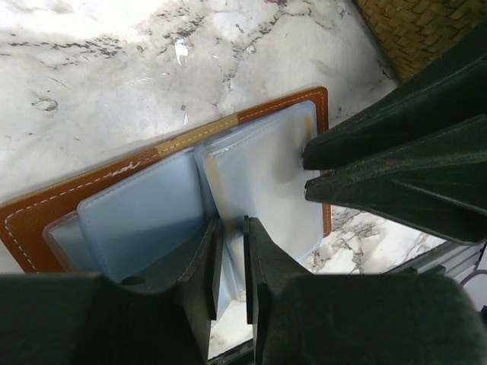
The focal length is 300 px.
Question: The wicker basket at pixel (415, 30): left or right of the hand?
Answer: Right, as far as I can tell.

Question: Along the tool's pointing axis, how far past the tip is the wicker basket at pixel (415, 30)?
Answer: 84 millimetres more.

